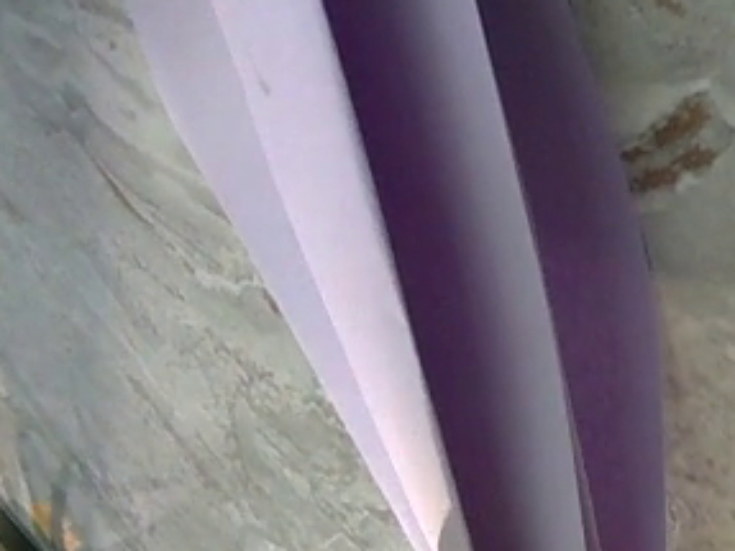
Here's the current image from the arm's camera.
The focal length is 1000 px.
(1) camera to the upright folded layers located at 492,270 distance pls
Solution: The distance between the lens and the upright folded layers located at 492,270 is 0.09 metres.
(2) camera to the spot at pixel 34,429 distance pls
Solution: The distance between the lens and the spot at pixel 34,429 is 0.37 metres.
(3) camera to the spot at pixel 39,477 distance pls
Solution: The distance between the lens and the spot at pixel 39,477 is 0.40 metres.
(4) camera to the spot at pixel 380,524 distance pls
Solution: The distance between the lens and the spot at pixel 380,524 is 0.16 metres.
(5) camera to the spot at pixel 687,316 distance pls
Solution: The distance between the lens and the spot at pixel 687,316 is 0.08 metres.
